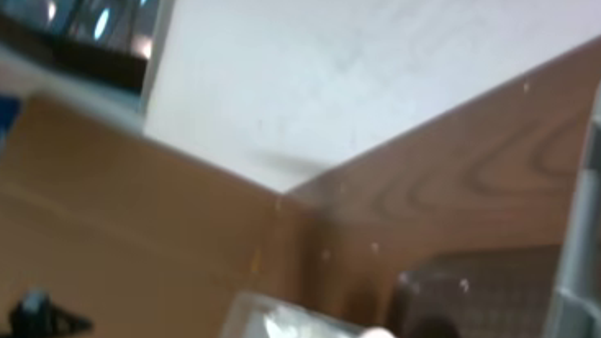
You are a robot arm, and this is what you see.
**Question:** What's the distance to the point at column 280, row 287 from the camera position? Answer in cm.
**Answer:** 97cm

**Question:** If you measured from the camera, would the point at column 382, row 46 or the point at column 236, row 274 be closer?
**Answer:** the point at column 382, row 46

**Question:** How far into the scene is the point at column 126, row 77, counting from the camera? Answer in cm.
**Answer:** 106cm

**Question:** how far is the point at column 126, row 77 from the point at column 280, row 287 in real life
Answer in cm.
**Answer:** 52cm

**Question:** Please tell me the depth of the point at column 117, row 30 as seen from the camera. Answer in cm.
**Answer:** 86cm

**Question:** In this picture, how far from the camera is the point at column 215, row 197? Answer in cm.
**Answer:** 123cm

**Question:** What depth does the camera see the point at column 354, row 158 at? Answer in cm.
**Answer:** 90cm

